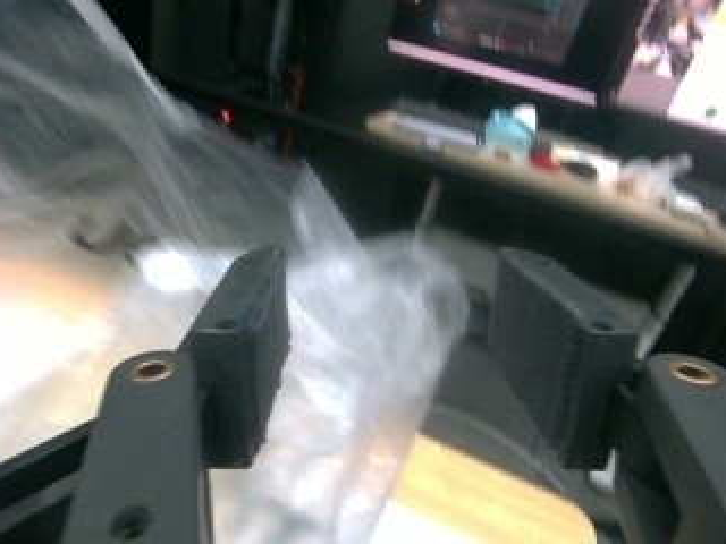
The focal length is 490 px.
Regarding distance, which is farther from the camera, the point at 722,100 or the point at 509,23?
the point at 509,23

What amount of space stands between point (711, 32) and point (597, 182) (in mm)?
446

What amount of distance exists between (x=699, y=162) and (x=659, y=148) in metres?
0.099

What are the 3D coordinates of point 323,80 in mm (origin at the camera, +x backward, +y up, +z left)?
(-1912, 746, 155)

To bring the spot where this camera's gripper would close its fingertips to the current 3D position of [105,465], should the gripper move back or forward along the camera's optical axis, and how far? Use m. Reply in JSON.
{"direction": "back", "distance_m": 0.060}

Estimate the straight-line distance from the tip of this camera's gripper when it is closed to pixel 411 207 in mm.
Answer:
1548

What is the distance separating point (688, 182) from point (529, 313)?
1.325 meters

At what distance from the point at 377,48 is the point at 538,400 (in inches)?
73.42

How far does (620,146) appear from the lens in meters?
1.338

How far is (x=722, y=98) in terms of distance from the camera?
117.0 cm

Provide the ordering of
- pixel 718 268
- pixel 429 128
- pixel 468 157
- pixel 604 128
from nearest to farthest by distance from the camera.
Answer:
pixel 718 268 → pixel 468 157 → pixel 429 128 → pixel 604 128

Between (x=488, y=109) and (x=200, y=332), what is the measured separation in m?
1.562

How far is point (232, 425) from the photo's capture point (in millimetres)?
77

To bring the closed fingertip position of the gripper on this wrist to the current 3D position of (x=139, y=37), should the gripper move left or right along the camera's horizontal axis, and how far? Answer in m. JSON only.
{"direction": "left", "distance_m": 0.598}

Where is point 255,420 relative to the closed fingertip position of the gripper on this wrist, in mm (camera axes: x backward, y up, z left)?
(33, -18, 23)

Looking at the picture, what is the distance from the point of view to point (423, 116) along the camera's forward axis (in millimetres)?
1303

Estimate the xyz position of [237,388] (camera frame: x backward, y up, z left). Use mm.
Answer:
(-75, -18, 19)

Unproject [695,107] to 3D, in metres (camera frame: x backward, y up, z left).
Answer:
(-1.206, 0.399, -0.805)

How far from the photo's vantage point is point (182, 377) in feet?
0.220

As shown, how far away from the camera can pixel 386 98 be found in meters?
1.809

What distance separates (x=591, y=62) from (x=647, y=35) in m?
0.133

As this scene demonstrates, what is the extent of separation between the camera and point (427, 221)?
5.305 ft

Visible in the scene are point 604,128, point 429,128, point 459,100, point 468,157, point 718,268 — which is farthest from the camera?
point 459,100

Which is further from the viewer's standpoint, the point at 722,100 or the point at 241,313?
the point at 722,100

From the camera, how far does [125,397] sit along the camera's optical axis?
63mm

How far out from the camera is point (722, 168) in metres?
1.241

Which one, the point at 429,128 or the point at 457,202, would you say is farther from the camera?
the point at 457,202
